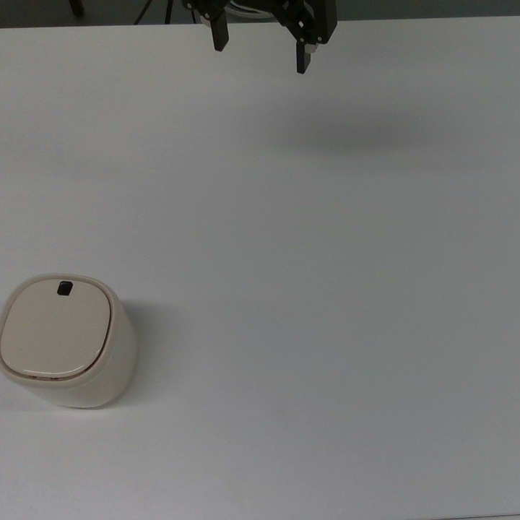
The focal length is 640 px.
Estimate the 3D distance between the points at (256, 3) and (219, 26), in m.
0.063
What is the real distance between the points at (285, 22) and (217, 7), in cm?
7.0
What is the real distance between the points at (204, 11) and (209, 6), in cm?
1.1
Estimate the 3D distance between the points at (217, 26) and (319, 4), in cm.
12.1
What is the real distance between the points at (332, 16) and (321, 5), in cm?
3.1
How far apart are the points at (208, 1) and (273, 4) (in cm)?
8.3
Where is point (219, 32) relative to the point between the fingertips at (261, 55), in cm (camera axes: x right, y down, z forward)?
-4.1, -1.9, -1.3
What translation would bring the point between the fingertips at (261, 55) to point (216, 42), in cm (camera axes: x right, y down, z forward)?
-4.6, -1.2, -0.7
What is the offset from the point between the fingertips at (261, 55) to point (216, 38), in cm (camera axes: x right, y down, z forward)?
-4.5, -1.4, -1.2
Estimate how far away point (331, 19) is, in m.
0.602
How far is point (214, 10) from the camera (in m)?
0.619
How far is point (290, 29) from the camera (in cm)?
60.5
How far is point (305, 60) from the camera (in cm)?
63.5
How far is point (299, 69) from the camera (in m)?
0.643
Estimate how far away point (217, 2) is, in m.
0.604
